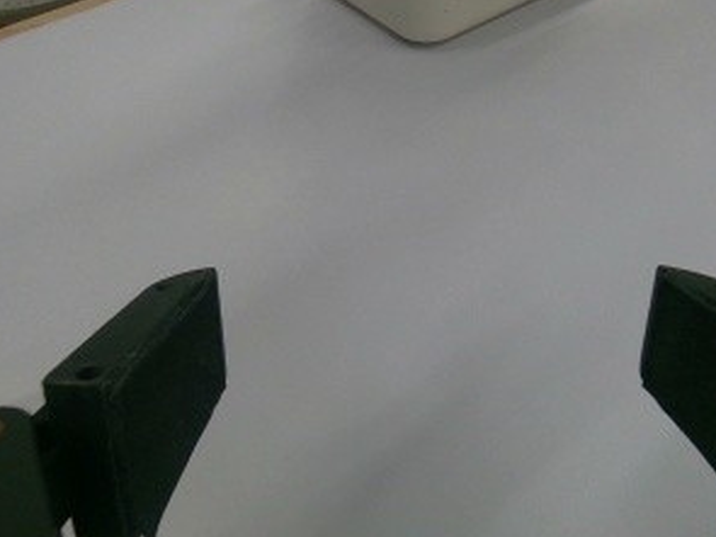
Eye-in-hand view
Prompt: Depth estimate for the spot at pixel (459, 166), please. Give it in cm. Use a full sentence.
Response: In camera coordinates, the spot at pixel (459, 166) has a depth of 23.0 centimeters.

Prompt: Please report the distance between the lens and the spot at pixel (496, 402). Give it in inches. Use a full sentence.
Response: The spot at pixel (496, 402) appears at a camera distance of 6.5 inches.

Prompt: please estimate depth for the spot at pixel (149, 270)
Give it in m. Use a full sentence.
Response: Looking through the camera, the spot at pixel (149, 270) is about 0.212 meters away.

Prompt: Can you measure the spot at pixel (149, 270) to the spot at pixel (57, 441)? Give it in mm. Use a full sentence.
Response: The vector from the spot at pixel (149, 270) to the spot at pixel (57, 441) has a length of 153 millimeters.

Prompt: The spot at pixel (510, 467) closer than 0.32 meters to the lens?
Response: Yes.

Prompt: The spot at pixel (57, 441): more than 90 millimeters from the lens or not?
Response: No.

